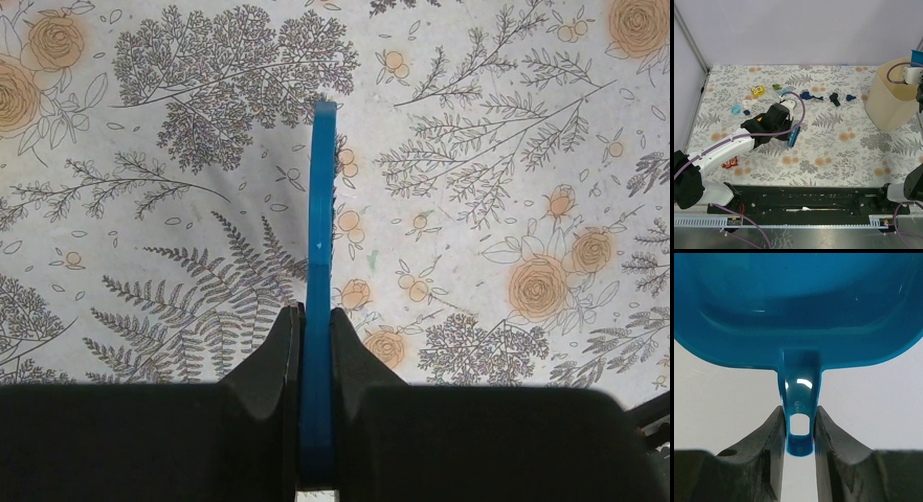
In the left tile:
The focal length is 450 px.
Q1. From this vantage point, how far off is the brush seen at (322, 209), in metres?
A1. 0.135

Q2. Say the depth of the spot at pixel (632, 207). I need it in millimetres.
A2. 288

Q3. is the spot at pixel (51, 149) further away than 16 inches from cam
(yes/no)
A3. No

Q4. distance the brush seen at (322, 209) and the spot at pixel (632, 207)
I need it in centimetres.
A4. 24.7

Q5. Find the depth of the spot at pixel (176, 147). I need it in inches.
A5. 9.7

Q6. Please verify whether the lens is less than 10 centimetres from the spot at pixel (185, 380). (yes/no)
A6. No

